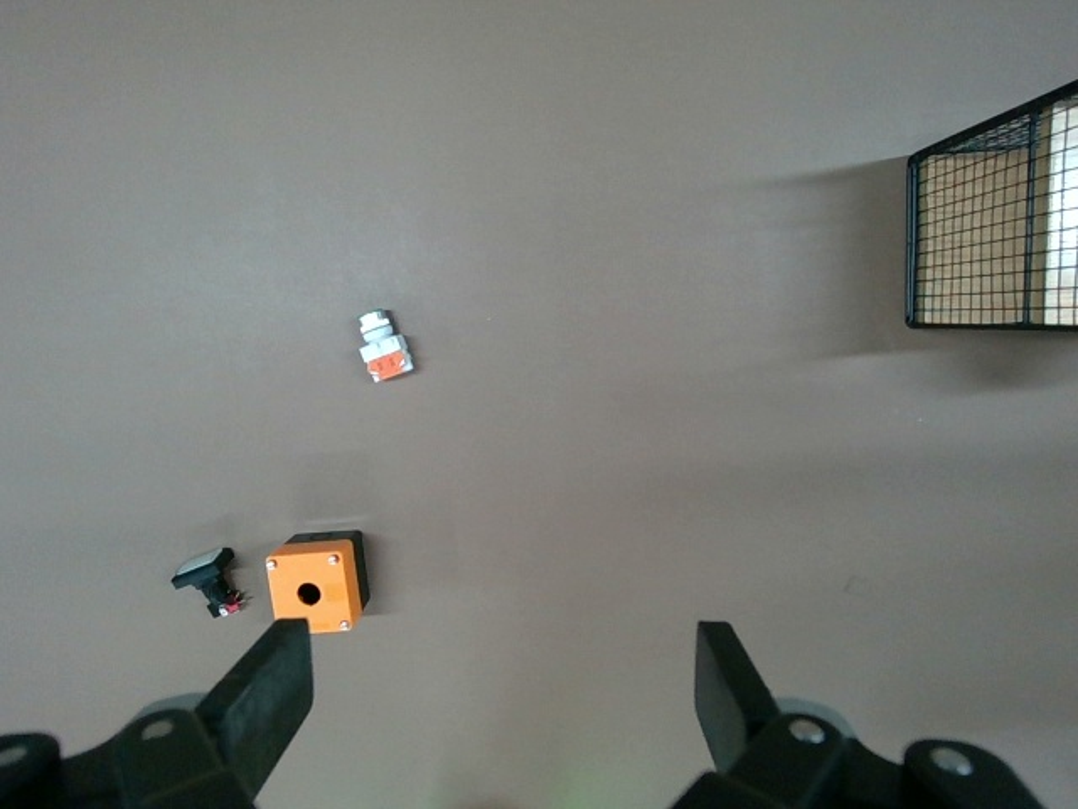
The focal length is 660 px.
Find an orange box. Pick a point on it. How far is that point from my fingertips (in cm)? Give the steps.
Where the fingertips would meet: at (503, 658), depth: about 16.4 cm
Orange box: at (315, 572), depth: about 59.1 cm
Forward = object depth - fingertip depth = 59.1 - 16.4 = 42.7 cm
Right of the fingertips: about -19.7 cm
Down from the fingertips: about 8.3 cm
Distance = sqrt(forward^2 + right^2 + down^2) = sqrt(42.7^2 + (-19.7)^2 + 8.3^2) = 47.8 cm
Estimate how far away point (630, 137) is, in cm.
59.5
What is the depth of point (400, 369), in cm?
60.0
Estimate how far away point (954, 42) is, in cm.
58.1
